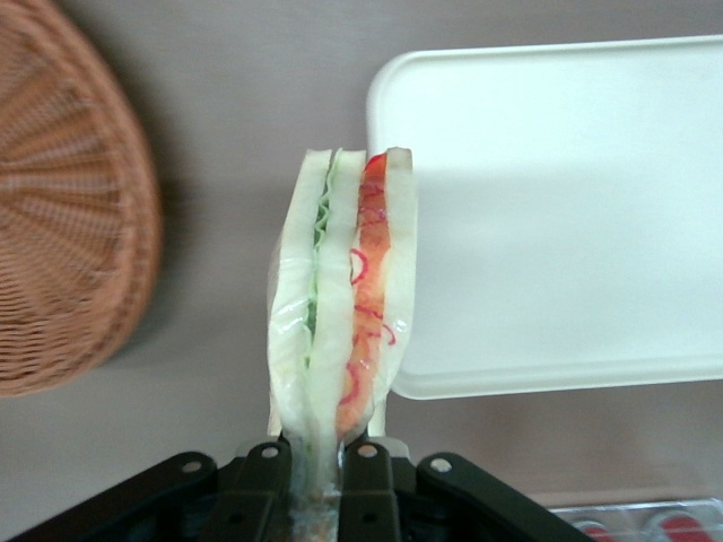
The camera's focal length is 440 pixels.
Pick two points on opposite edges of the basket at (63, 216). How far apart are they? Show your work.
Actual span ≈ 21.0 cm
Opposite edges: (81, 34), (81, 373)
Span in the image = 373 − 34 = 339 px
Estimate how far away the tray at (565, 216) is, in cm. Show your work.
Actual span ≈ 27.3 cm
Opposite edges: (543, 47), (561, 390)
Span in the image = √((561 − 543)² + (390 − 47)²) = 343 px
Depth = focal length × actual span ÷ span in the image = 440 × 27.3 ÷ 343 = 35.0 cm
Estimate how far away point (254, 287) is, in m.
0.341
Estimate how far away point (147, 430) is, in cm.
38.9
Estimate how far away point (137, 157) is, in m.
0.247
